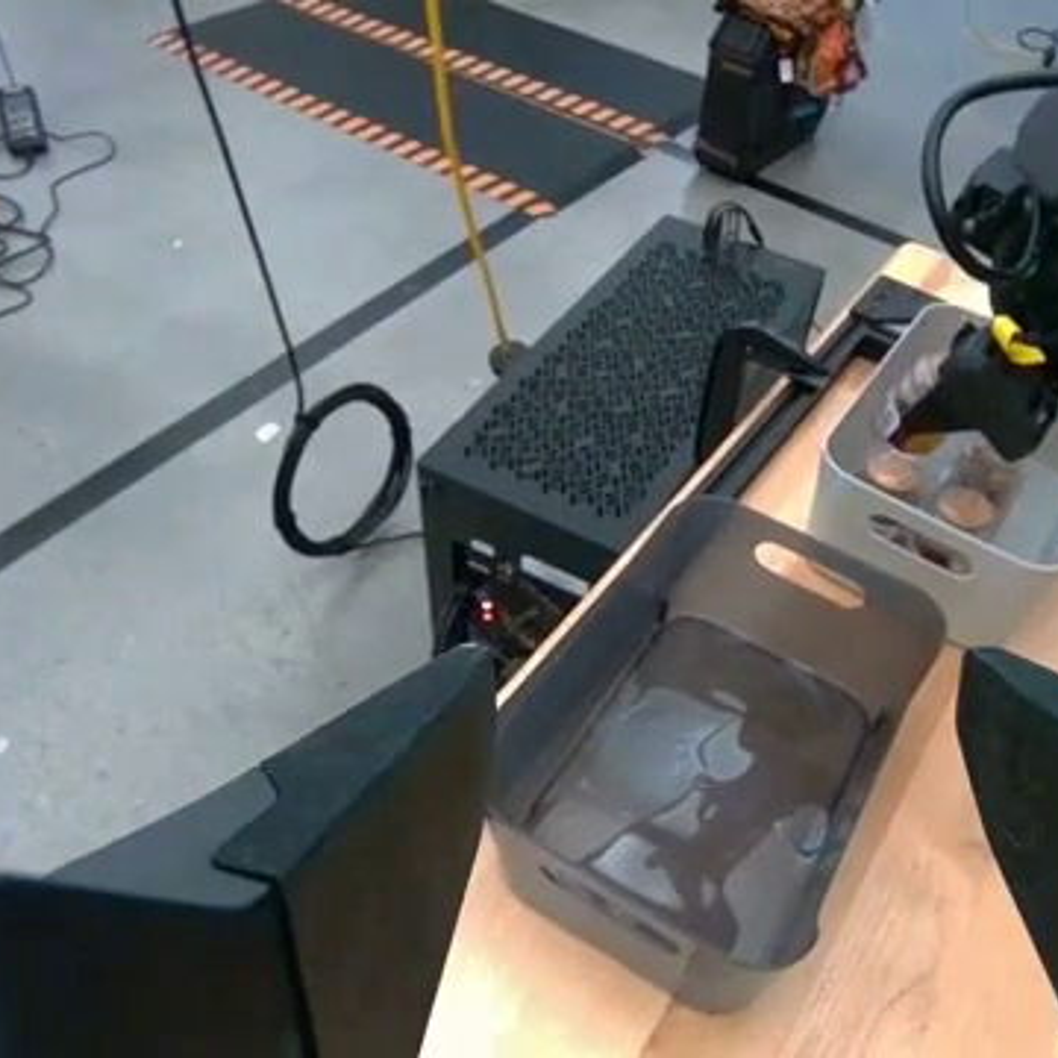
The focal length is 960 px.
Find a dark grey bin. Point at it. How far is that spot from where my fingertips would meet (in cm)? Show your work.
Where the fingertips would meet: pixel (725, 705), depth ≈ 11.0 cm
Dark grey bin: pixel (697, 730), depth ≈ 46.6 cm
Ahead = object depth − fingertip depth = 46.6 − 11.0 = 35.6 cm
Right of the fingertips ≈ 2.0 cm
Down from the fingertips ≈ 7.5 cm
Total distance = √(ahead² + right² + down²) = √(35.6² + 2.0² + 7.5²) = 36.4 cm
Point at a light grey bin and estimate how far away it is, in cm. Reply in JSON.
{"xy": [985, 577], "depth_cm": 47.6}
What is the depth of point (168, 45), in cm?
284.9
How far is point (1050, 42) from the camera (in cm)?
331.9
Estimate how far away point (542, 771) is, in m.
0.434
